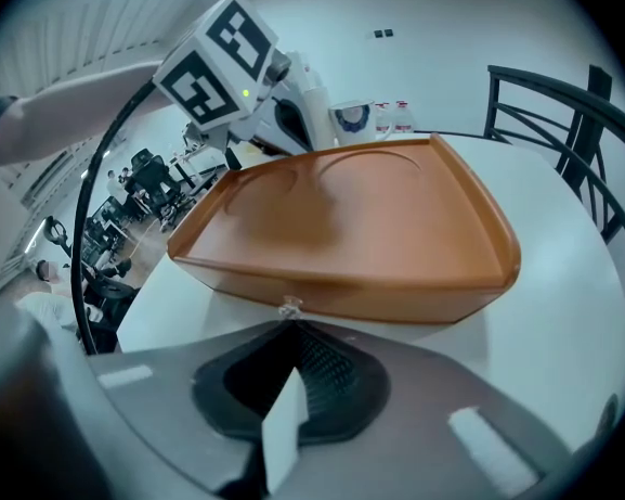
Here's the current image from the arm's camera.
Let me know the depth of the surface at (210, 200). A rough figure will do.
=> The depth is 0.16 m.
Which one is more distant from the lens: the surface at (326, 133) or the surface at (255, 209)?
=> Probably the surface at (326, 133).
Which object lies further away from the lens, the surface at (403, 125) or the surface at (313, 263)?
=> The surface at (403, 125) lies farther out.
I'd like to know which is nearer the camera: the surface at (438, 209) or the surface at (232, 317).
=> That would be the surface at (438, 209).
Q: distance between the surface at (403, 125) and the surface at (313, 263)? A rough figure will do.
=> About 2.28 m, straight-line.
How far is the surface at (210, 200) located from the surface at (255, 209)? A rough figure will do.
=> It's about 0.07 m.
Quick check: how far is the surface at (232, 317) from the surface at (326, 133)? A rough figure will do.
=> They're about 0.30 m apart.
